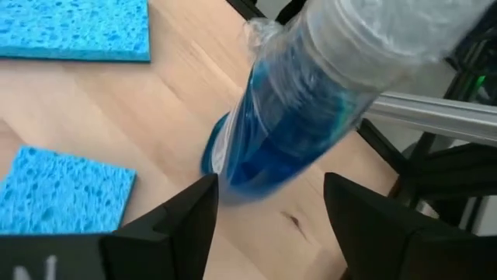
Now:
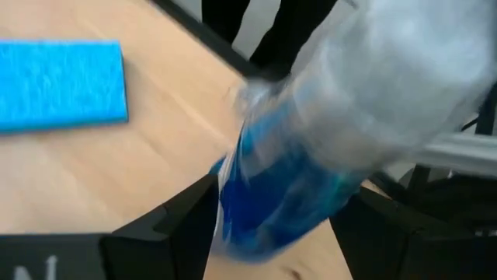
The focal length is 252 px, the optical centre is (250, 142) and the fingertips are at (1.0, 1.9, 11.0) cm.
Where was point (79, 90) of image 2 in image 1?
[106, 27]
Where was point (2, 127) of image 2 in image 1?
[35, 52]
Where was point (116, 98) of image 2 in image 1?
[140, 40]
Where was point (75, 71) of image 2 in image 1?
[103, 7]
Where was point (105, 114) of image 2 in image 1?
[129, 54]
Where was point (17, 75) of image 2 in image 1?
[49, 4]
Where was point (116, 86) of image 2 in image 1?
[140, 28]
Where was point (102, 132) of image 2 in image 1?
[126, 71]
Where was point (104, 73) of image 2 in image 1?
[130, 13]
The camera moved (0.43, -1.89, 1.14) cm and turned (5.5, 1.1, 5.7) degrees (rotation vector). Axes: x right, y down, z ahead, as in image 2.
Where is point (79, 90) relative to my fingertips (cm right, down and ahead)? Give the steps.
Match in image 1: (106, 27)
Lens distortion: small
Corrected for the turn = (106, 27) rotated by (-5.5, -1.1, -5.7) degrees = (95, 68)
Disparity in y = 68 − 90 = -22 px
Pixels from centre = 68 − 142 = -74 px
Depth = (focal length × move down − pixels from centre × move ahead) / disparity = (252 × (-1.89) − (-74) × 1.14) / (-22) = (-476.28 − (-84.36)) / (-22) = -391.92 / (-22) = 17.8 cm
Right of the camera = (x − centre x) × depth / focal length = (79 − 250) × 17.8 / 252 = -12.1 cm
Down from the camera = (y − centre y) × depth / focal length = (90 − 142) × 17.8 / 252 = -3.7 cm
From the fingertips = (right, down, depth) − fingertips = (-12.1, -3.7, 17.8) − (1.0, 1.9, 11.0) = (-13.1, -5.6, 6.8) cm
Between the fingers? no
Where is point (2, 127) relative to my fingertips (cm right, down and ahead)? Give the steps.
Match in image 1: (35, 52)
Lens distortion: small
Corrected for the turn = (35, 52) rotated by (-5.5, -1.1, -5.7) degrees = (25, 99)
Disparity in y = 99 − 127 = -28 px
Pixels from centre = 99 − 142 = -43 px
Depth = (focal length × move down − pixels from centre × move ahead) / disparity = (252 × (-1.89) − (-43) × 1.14) / (-28) = (-476.28 − (-49.02)) / (-28) = -427.26 / (-28) = 15.3 cm
Right of the camera = (x − centre x) × depth / focal length = (2 − 250) × 15.3 / 252 = -15.1 cm
Down from the camera = (y − centre y) × depth / focal length = (127 − 142) × 15.3 / 252 = -0.9 cm
From the fingertips = (right, down, depth) − fingertips = (-15.1, -0.9, 15.3) − (1.0, 1.9, 11.0) = (-16.1, -2.8, 4.3) cm
Between the fingers? no
